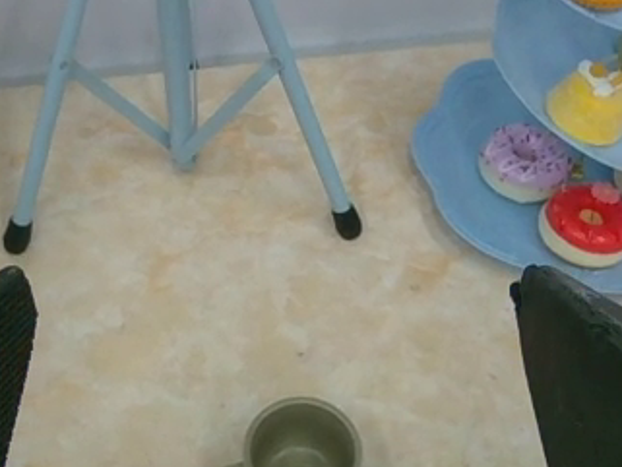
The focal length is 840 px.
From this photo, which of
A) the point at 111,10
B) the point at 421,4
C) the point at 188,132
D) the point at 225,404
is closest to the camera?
the point at 225,404

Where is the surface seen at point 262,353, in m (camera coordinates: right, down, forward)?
(-0.034, 0.081, 0.575)

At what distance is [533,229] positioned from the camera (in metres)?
0.644

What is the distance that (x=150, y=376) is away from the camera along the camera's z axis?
0.559 meters

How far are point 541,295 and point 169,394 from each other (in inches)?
17.46

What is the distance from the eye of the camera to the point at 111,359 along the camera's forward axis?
0.566 metres

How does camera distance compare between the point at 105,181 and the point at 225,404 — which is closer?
the point at 225,404

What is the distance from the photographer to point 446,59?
0.777m

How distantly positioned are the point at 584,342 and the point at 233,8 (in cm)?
68.1

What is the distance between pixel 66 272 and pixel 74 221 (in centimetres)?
4.8

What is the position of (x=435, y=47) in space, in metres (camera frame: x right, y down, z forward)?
(0.116, -0.177, 0.789)

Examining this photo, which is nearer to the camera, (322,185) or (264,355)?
(264,355)

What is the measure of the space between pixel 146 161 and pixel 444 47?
307 millimetres

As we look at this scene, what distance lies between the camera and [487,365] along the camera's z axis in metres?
0.579

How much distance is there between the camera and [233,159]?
0.685m

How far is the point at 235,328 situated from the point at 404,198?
17.7 cm

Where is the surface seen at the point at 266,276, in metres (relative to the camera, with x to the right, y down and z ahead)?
(-0.033, 0.030, 0.614)

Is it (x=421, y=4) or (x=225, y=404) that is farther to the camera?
(x=421, y=4)

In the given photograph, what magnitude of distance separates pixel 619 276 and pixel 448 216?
0.128m

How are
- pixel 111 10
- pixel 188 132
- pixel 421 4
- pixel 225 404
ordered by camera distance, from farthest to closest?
pixel 421 4, pixel 111 10, pixel 188 132, pixel 225 404

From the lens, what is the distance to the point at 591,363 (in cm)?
11.7

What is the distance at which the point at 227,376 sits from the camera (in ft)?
1.845

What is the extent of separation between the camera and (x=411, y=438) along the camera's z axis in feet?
1.779
